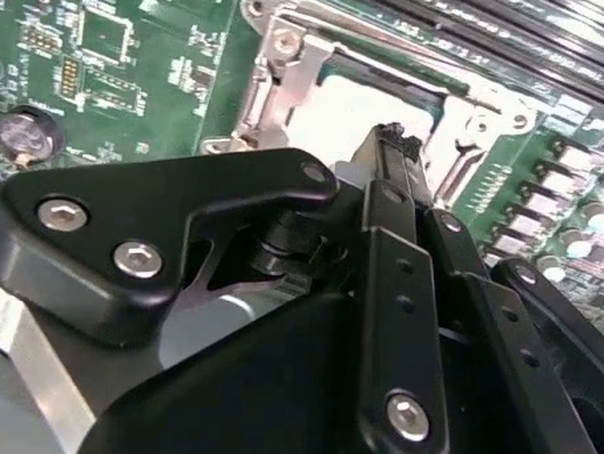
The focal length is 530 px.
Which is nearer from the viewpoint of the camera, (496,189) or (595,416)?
(595,416)

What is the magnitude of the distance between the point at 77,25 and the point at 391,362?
0.16 m

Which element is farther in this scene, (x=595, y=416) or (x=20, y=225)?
(x=595, y=416)

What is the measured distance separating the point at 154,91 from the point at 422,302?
0.14 meters

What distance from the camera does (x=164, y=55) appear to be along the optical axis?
0.582 feet

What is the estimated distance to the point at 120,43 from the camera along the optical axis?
0.18 metres

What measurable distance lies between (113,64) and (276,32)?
0.06m

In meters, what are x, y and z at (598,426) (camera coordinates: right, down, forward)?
(0.053, 0.036, 0.092)

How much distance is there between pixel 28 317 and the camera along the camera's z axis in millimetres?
75

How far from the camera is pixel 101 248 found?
7.5 centimetres

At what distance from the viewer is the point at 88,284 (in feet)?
0.23

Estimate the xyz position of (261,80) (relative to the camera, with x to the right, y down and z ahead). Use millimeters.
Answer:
(-13, -48, 170)

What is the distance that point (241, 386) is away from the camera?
0.07 metres

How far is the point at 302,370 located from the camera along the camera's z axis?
7.3 centimetres

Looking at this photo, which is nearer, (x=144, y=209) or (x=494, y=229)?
(x=144, y=209)

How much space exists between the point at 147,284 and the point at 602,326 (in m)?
0.21

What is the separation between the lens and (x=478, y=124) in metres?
0.17
